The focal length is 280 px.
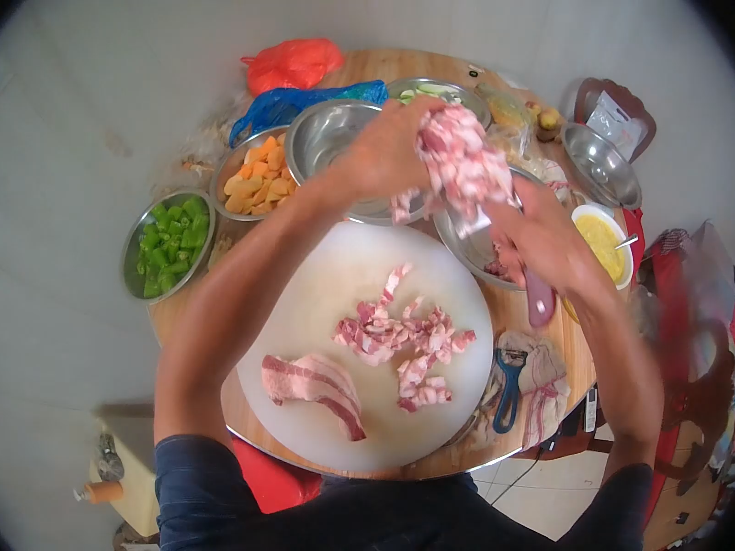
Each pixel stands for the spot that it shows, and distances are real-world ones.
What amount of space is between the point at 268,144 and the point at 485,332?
0.581m

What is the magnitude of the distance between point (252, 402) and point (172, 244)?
1.149ft

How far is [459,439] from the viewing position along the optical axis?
1.238 ft

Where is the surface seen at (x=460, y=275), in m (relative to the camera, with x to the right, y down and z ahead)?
(0.159, -0.001, 0.465)

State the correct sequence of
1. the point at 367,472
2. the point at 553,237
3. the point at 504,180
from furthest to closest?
the point at 367,472, the point at 504,180, the point at 553,237

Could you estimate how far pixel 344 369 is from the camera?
38.7 centimetres

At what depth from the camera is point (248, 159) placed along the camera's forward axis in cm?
57.6

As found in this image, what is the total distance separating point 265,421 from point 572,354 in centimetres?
56.7

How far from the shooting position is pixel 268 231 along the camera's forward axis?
0.211 m

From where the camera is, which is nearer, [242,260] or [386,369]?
[242,260]

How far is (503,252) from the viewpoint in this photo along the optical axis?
9.74 inches

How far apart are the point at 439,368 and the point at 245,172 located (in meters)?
0.568

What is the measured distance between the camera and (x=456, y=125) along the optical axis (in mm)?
241

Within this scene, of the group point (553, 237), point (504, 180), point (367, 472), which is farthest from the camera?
point (367, 472)

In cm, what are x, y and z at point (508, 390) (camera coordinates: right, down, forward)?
(23.3, 18.7, 39.4)

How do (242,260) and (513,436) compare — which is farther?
(513,436)

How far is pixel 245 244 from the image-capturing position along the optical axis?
0.214m

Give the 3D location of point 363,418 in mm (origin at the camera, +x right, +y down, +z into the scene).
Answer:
(-4, 216, 390)

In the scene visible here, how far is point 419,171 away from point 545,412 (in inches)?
17.30

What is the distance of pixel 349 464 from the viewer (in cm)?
37.8

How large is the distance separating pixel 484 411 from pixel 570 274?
31.1 centimetres

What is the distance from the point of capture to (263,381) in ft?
1.304

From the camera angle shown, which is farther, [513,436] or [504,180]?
[513,436]
